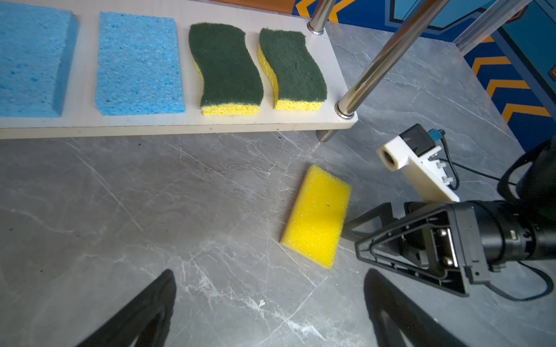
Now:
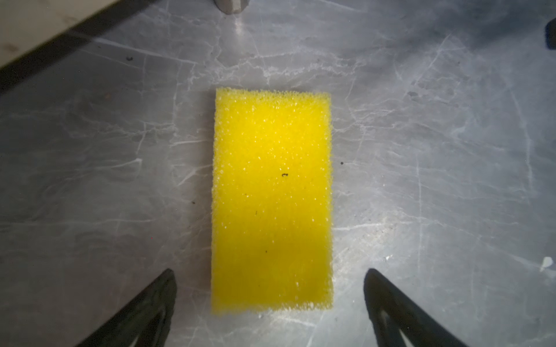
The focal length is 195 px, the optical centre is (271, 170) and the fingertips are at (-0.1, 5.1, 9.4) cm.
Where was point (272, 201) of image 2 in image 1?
[320, 213]
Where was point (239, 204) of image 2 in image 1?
[308, 207]
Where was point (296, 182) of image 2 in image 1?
[331, 210]
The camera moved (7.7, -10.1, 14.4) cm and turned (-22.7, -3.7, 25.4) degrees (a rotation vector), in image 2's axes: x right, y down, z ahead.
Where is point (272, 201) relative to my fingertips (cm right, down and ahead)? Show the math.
Same point in image 1: (320, 213)
Lens distortion: small
With the camera's turn undone = (320, 213) rotated by (22.7, 3.7, -25.4) degrees = (331, 108)
Disparity in y = 108 - 201 = -93 px
Pixels from centre = 108 - 170 = -62 px
Depth = (focal length * move down - pixels from centre * move ahead) / disparity = (195 * (-10.1) - (-62) * 14.4) / (-93) = (-1969.5 - (-892.8)) / (-93) = -1076.7 / (-93) = 11.6 cm
Right of the camera = (x - centre x) * depth / focal length = (272 - 271) * 11.6 / 195 = 0.1 cm
Down from the camera = (y - centre y) * depth / focal length = (201 - 170) * 11.6 / 195 = 1.8 cm
From the fingertips = (right, down, depth) - fingertips = (0.1, 1.8, 11.6) - (-0.1, 5.1, 9.4) = (0.2, -3.3, 2.2) cm
Would the fingertips close on that exact spot? no
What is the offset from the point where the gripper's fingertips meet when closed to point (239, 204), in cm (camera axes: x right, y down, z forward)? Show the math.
Same point in image 1: (308, 207)
Lens distortion: small
With the camera's turn undone = (308, 207) rotated by (22.7, 3.7, -25.4) degrees = (317, 108)
Disparity in y = 108 - 204 = -96 px
Pixels from centre = 108 - 170 = -62 px
Depth = (focal length * move down - pixels from centre * move ahead) / disparity = (195 * (-10.1) - (-62) * 14.4) / (-96) = (-1969.5 - (-892.8)) / (-96) = -1076.7 / (-96) = 11.2 cm
Right of the camera = (x - centre x) * depth / focal length = (239 - 271) * 11.2 / 195 = -1.8 cm
Down from the camera = (y - centre y) * depth / focal length = (204 - 170) * 11.2 / 195 = 2.0 cm
From the fingertips = (right, down, depth) - fingertips = (-1.8, 2.0, 11.2) - (-0.1, 5.1, 9.4) = (-1.7, -3.1, 1.8) cm
Would the fingertips close on that exact spot? no
